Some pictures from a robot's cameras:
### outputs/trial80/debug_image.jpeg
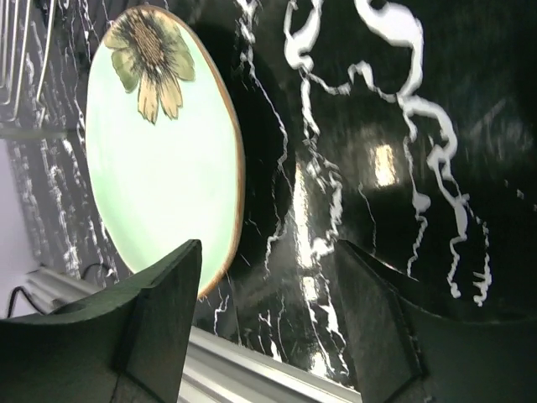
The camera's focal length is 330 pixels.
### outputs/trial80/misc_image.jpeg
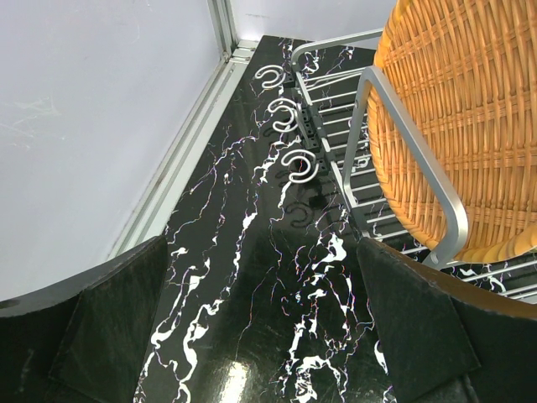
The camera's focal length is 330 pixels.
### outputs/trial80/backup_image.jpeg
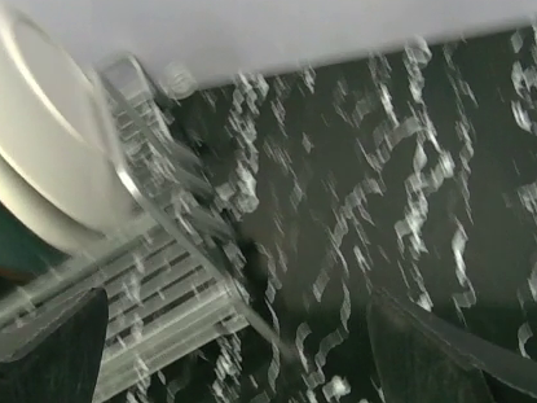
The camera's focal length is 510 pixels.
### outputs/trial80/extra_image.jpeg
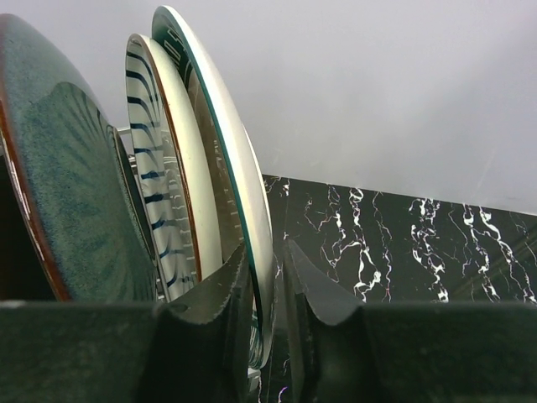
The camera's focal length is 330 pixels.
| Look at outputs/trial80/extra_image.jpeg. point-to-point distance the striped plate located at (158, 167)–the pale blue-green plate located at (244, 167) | 0.19m |
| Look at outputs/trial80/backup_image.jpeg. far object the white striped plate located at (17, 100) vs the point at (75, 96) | The point at (75, 96) |
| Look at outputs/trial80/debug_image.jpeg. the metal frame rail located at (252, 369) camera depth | 0.23m |
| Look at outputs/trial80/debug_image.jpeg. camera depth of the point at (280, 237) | 0.19m |
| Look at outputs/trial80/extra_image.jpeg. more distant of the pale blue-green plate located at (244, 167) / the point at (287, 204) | The point at (287, 204) |
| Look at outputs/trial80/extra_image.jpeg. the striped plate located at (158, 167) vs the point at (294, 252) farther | The striped plate located at (158, 167) |
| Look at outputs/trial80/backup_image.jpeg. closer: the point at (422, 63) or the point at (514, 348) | The point at (514, 348) |
